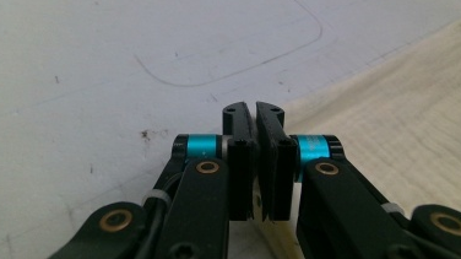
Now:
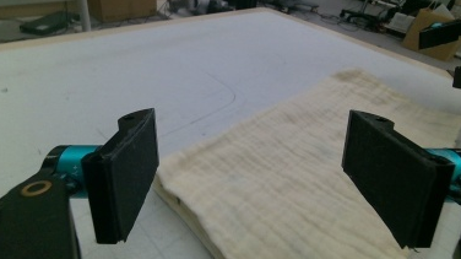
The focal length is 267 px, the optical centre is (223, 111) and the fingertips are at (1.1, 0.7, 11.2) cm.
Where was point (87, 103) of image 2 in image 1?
[124, 15]
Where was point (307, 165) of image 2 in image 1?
[443, 167]
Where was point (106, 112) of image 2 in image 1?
[148, 32]
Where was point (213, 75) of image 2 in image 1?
out of view
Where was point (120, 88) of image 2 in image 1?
out of view
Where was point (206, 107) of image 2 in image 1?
[284, 42]
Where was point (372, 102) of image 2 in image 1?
out of view
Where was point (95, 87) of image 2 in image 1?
out of view
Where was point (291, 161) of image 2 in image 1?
[420, 157]
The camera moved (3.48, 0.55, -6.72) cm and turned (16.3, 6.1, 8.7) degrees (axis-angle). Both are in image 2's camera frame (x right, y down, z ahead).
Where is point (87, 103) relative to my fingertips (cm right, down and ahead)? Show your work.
Match in image 1: (124, 15)
Lens distortion: small
With the camera's turn undone = (124, 15) rotated by (-16.3, -6.1, -8.7) degrees = (88, 110)
Shift in y = 110 - 103 = 7 px, too small to triangulate
Estimated depth ~ 24.3 cm
Right of the camera = (x - centre x) * depth / focal length = (87 - 223) * 24.3 / 267 = -12.4 cm
Down from the camera = (y - centre y) * depth / focal length = (103 - 111) * 24.3 / 267 = -0.7 cm
From the fingertips = (right, down, depth) - fingertips = (-12.4, -0.7, 24.3) - (1.1, 0.7, 11.2) = (-13.5, -1.4, 13.1) cm
Would the fingertips close on that exact spot? no
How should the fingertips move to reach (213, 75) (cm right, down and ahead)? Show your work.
Match in image 1: out of view, so can't triangulate
Estimated depth ~ 32.1 cm
Right of the camera = (x - centre x) * depth / focal length = (213 - 223) * 32.1 / 267 = -1.2 cm
Down from the camera = (y - centre y) * depth / focal length = (75 - 111) * 32.1 / 267 = -4.3 cm
From the fingertips = (right, down, depth) - fingertips = (-1.2, -4.3, 32.1) - (1.1, 0.7, 11.2) = (-2.3, -5.0, 20.9) cm
Would the fingertips close on that exact spot? no
